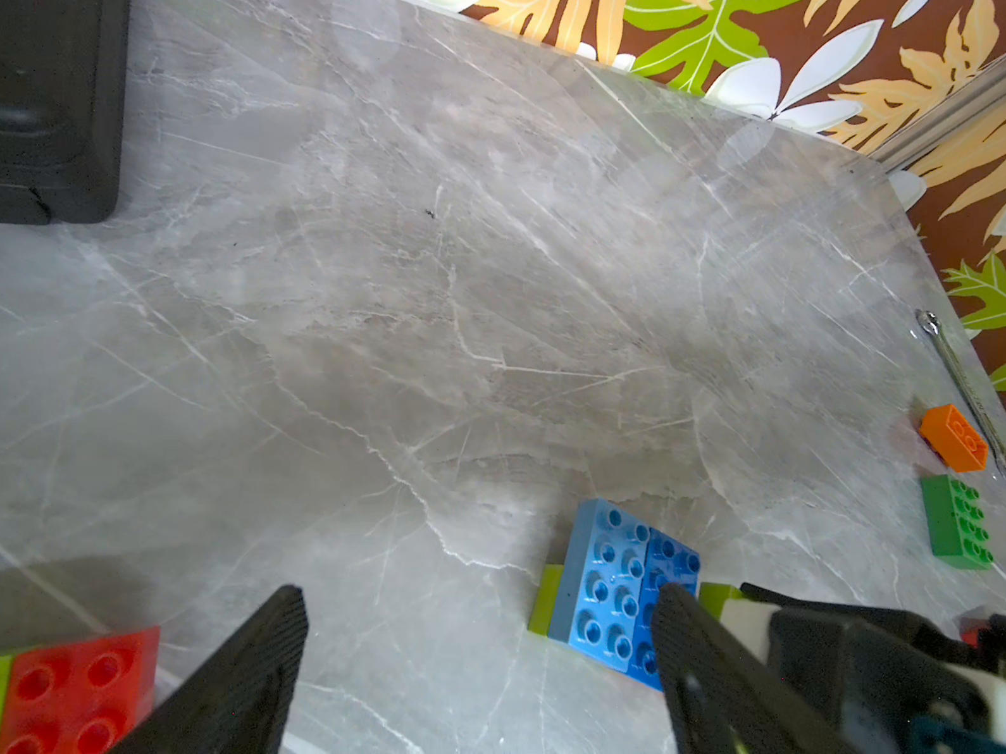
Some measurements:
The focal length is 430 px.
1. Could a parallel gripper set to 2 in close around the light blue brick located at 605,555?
Yes.
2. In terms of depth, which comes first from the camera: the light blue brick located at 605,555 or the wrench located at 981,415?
The light blue brick.
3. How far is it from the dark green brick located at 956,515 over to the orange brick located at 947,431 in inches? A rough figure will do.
Approximately 3 in.
